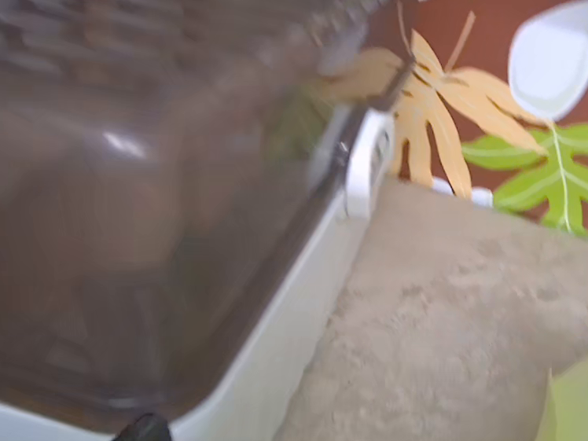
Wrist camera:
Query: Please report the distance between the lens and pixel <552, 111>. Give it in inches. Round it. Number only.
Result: 18
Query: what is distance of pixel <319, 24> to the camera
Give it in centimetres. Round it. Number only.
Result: 21
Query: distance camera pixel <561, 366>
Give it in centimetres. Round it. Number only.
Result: 35
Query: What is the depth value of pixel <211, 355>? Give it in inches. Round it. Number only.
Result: 7
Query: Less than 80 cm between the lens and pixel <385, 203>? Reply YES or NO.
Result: YES
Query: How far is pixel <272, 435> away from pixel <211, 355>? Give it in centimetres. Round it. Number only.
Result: 13
